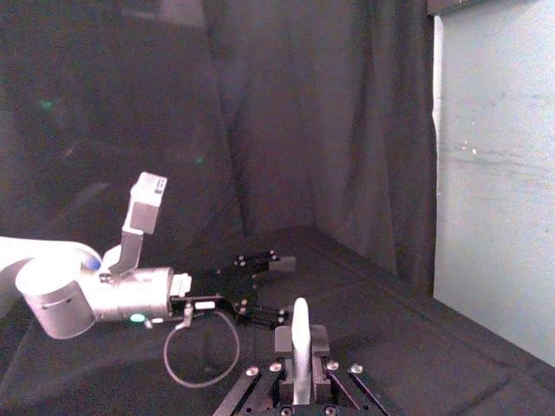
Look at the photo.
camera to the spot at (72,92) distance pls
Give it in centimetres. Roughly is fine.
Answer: It's roughly 68 cm from the lens.
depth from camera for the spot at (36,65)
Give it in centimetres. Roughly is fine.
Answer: I'd estimate 65 cm.
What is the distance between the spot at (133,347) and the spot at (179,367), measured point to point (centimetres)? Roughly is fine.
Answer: Estimated: 9 cm.
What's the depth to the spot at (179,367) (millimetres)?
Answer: It's about 444 mm away.
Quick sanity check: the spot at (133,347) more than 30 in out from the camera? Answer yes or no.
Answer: No.
